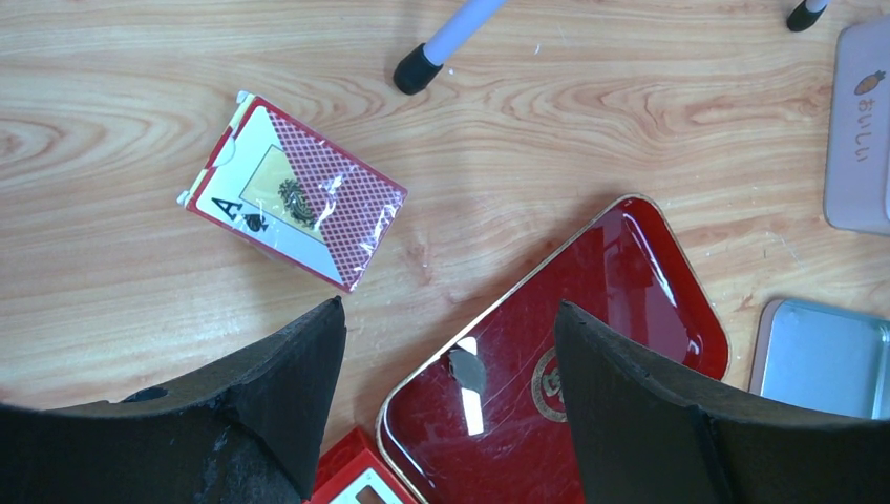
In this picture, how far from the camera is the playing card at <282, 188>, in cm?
22.7 cm

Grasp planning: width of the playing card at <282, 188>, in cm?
6.4 cm

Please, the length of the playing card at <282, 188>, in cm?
9.1 cm

